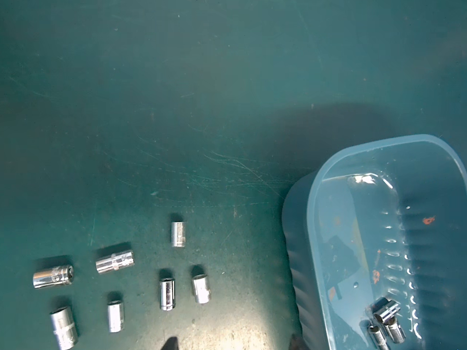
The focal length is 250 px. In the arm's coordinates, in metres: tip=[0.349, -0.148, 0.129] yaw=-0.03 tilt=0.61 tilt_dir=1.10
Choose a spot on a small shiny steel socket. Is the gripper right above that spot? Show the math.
Small shiny steel socket: pixel (59, 275)
Spot straight below the gripper: (196, 264)
Error right in the image ~ -0.096 m
Error up in the image ~ -0.001 m
Image right, in the arm's axes = (cos(yaw), sin(yaw)) = (cos(-0.03), sin(-0.03)) = (1.000, -0.030)
Image up, in the arm's axes = (-sin(yaw), cos(yaw)) = (0.030, 1.000)
Move = error right * image right + error up * image up = -0.096 * (1.000, -0.030) + (-0.001) * (0.030, 1.000) = (-0.096, 0.002) m
New position = tip + move = (0.349, -0.148) + (-0.096, 0.002) = (0.253, -0.146) m
Distance to move = sqrt((-0.096)**2 + 0.002**2) = 0.096 m
Lined up (within 0.02 m)? 0.096 >= 0.02, so no
